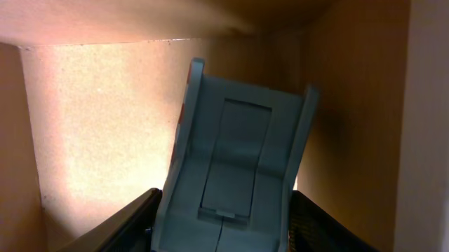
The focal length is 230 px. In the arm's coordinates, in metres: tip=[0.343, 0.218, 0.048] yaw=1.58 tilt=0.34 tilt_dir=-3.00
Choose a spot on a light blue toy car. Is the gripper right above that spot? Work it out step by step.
Light blue toy car: pixel (235, 161)
Where the gripper would land: (221, 208)
Offset right in the picture: about 0.005 m
Offset up in the picture: about 0.022 m
Picture right, in the arm's axes = (cos(yaw), sin(yaw)) = (cos(1.58), sin(1.58)) = (-0.009, 1.000)
Picture up, in the arm's axes = (-sin(yaw), cos(yaw)) = (-1.000, -0.009)
Move = offset right * picture right + offset up * picture up = 0.005 * (-0.009, 1.000) + 0.022 * (-1.000, -0.009) = (-0.022, 0.005) m
Goal = tip + move = (0.343, 0.218) + (-0.022, 0.005) = (0.321, 0.223) m
Length of the move = sqrt((-0.022)^2 + 0.005^2) = 0.023 m
Lined up (within 0.02 m)? 0.023 >= 0.02, so no
